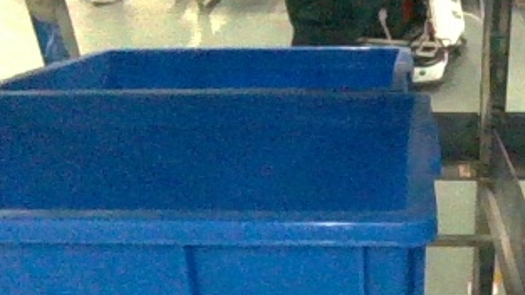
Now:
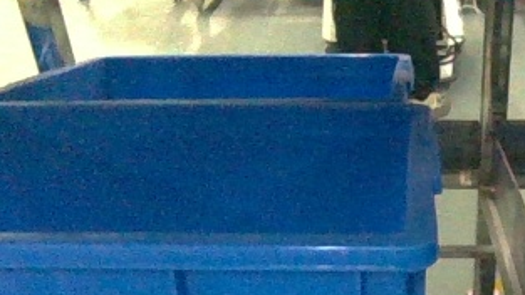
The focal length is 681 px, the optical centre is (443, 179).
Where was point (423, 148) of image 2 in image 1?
[424, 135]
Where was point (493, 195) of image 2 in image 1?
[492, 186]
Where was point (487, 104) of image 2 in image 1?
[486, 97]
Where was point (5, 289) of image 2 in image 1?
[19, 264]
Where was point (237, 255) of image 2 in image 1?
[243, 231]
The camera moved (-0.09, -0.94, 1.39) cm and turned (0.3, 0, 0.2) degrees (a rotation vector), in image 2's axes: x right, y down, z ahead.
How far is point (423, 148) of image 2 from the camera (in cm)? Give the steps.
Same point in image 1: (424, 135)
Lens distortion: small
Without the rotation = (424, 135) rotated by (-0.3, 0, -0.2) degrees = (424, 139)
Disparity in y = 139 - 148 = -9 px, too small to triangulate
Estimated depth ~ 52.7 cm
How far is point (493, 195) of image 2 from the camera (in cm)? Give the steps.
Same point in image 1: (492, 186)
Lens distortion: small
Without the rotation = (492, 186) rotated by (-0.3, 0, -0.2) degrees = (492, 189)
Disparity in y = 189 - 195 = -6 px, too small to triangulate
Estimated depth ~ 97.7 cm
